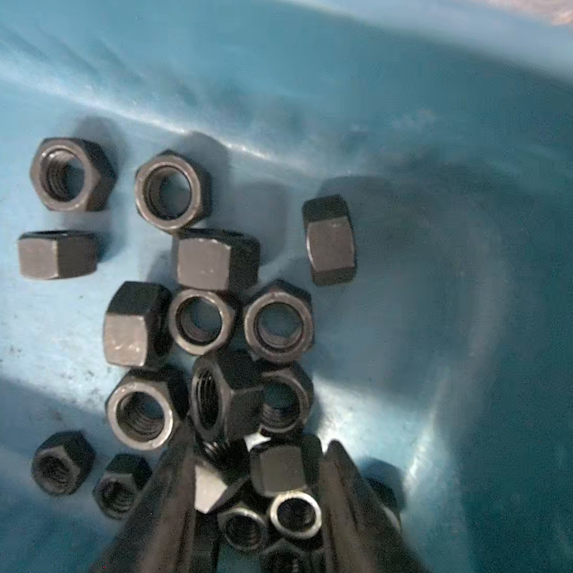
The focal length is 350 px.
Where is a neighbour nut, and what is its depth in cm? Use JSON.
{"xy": [72, 177], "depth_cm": 11.2}
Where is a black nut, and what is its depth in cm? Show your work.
Location: (65, 456)
Endpoints: (41, 444), (84, 480)
Apparent size = √((84 − 41)² + (480 − 444)²) = 56 px
True size ≈ 1.9 cm
Distance from the camera = focal length × true size ÷ apparent size = 350 × 1.9 ÷ 56 = 11.9 cm
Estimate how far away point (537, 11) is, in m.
0.092
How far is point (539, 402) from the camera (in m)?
0.086
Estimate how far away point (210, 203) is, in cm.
10.8
